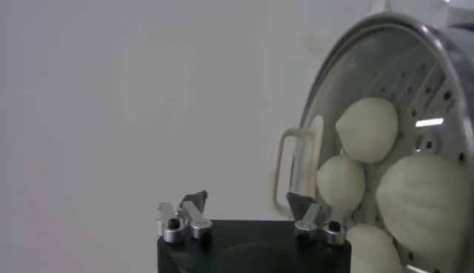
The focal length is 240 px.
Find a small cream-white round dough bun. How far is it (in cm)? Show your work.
Location: (367, 122)
Edges: (348, 155), (389, 102)
Apparent size = √((389 − 348)² + (155 − 102)²) = 67 px
Actual size ≈ 7.4 cm
Distance from the camera = focal length × actual size / apparent size = 240 × 7.4 / 67 = 26.5 cm
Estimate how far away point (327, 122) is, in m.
0.35
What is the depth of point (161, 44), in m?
0.59
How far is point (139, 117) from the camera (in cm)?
57.8
